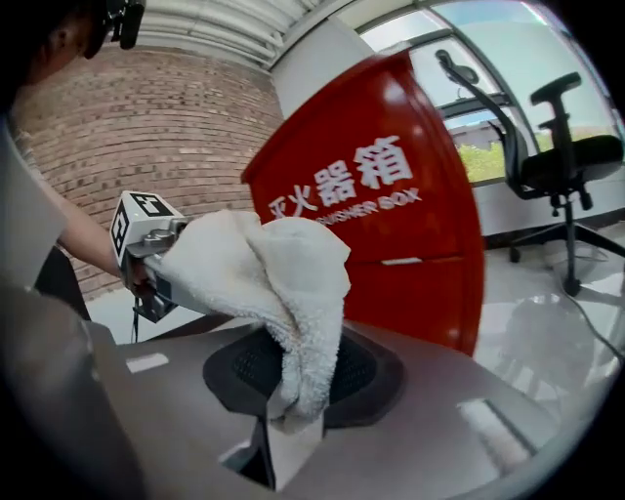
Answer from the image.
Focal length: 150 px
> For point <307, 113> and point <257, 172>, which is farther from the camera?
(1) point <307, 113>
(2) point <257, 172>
(2)
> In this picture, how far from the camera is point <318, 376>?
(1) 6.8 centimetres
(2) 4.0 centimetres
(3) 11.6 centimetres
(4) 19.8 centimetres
(1)
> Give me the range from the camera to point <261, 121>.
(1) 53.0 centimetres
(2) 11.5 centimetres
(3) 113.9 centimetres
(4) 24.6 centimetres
(3)
